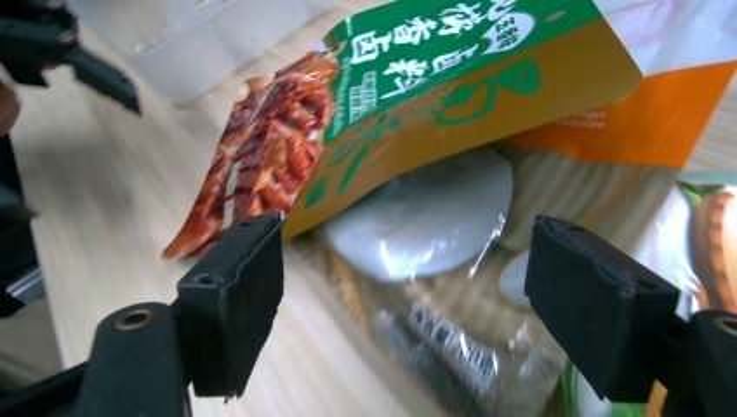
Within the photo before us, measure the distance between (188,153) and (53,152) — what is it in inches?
5.26

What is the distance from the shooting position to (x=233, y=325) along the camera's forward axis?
0.07 meters

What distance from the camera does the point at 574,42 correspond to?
137mm

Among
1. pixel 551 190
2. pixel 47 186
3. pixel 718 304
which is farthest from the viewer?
pixel 47 186

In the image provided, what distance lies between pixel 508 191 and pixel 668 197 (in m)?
0.05

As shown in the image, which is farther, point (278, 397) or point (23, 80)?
point (23, 80)

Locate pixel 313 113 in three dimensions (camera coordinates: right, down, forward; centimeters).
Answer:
(-3.1, -5.3, 21.3)

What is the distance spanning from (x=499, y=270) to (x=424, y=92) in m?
0.09

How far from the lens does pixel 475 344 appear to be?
12.1cm

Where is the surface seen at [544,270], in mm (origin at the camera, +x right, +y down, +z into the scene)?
(42, 15, 88)

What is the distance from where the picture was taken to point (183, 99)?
0.29m

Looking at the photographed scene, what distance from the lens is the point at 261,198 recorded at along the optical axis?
0.20 metres

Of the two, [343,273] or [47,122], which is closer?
[343,273]

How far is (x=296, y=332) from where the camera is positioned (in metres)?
0.17

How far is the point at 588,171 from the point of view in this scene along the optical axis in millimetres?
137

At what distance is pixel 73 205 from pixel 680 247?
332 millimetres

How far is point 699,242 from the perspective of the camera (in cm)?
10.8

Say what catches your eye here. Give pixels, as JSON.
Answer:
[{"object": "clear wrapper", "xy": [435, 287]}]
